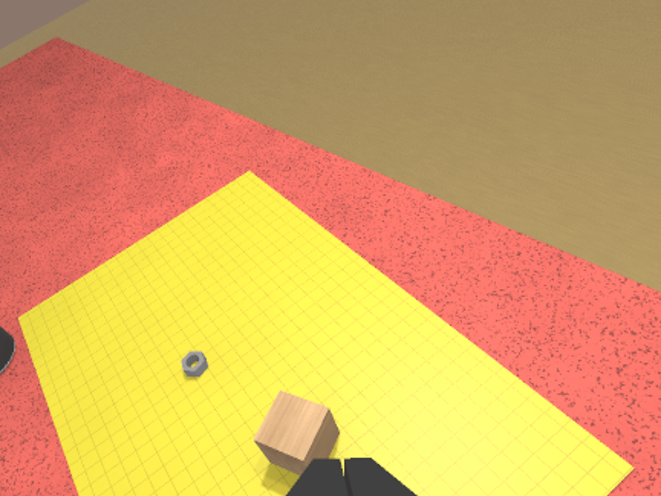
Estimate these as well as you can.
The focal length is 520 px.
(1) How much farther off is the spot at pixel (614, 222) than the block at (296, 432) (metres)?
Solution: 1.18 m
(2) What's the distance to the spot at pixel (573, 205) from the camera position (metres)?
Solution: 1.53 m
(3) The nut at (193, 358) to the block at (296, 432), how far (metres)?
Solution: 0.12 m
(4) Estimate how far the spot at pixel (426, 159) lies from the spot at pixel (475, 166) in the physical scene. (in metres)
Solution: 0.17 m
